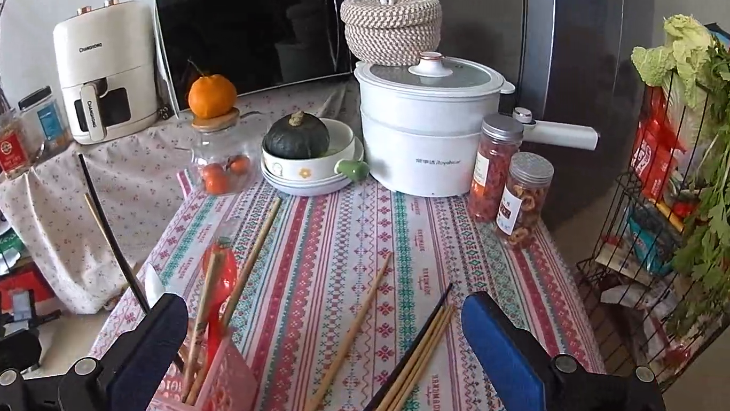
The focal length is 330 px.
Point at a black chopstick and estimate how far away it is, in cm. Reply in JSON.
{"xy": [376, 400], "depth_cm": 25.3}
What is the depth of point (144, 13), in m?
0.536
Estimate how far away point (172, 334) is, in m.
0.095
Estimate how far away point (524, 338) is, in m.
0.075
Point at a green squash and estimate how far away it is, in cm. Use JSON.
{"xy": [296, 137], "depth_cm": 48.5}
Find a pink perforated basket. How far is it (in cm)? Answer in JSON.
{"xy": [221, 410], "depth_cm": 20.5}
